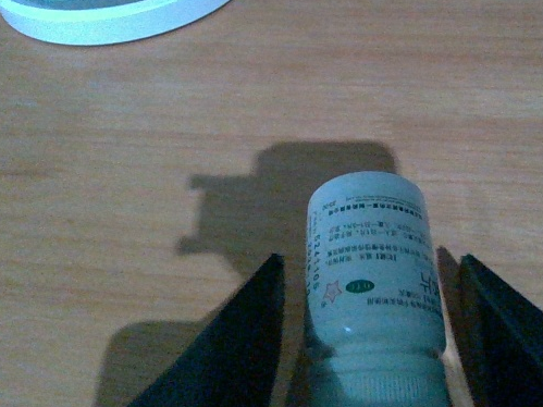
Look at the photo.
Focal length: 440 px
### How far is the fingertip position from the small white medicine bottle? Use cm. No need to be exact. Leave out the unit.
2

